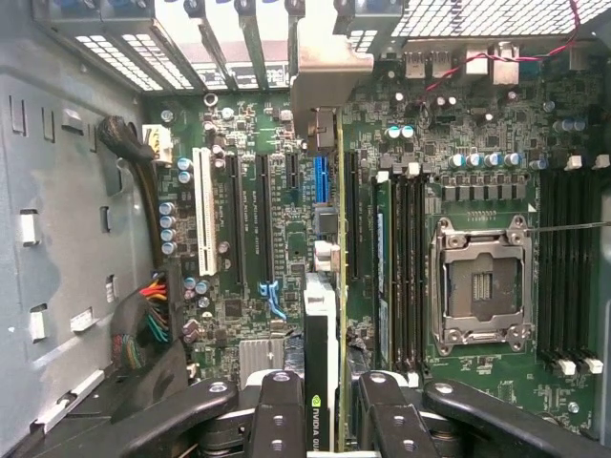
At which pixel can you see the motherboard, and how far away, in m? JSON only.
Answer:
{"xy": [477, 142], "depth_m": 0.268}

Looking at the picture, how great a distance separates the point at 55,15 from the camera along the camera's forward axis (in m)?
0.15

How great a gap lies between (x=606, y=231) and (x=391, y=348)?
18.1 cm

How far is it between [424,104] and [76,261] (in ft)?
0.73

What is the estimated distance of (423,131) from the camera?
0.872ft

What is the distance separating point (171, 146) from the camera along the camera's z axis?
25.6 cm

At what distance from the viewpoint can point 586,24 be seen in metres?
0.22

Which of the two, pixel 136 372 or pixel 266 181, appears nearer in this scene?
pixel 136 372

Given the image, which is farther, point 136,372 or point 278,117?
point 278,117

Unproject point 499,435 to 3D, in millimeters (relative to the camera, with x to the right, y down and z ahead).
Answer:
(45, 47, 85)

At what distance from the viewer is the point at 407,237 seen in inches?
10.56

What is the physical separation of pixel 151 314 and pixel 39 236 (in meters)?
0.09

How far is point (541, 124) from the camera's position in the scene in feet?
0.88

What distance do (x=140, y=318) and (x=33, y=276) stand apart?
7.5 cm

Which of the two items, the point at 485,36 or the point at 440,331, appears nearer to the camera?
the point at 485,36

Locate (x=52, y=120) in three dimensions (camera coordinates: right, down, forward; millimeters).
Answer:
(-110, -49, 161)

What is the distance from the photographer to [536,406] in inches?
11.30

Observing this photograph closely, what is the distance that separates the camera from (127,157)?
0.20 m

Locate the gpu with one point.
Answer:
(323, 324)
